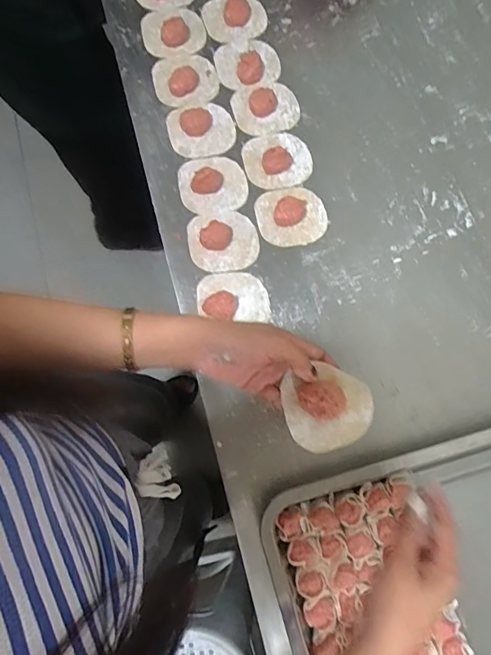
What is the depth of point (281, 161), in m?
0.555
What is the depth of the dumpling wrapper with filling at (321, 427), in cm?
38.7
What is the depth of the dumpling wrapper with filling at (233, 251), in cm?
54.9
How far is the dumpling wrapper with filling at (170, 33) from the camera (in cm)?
61.3
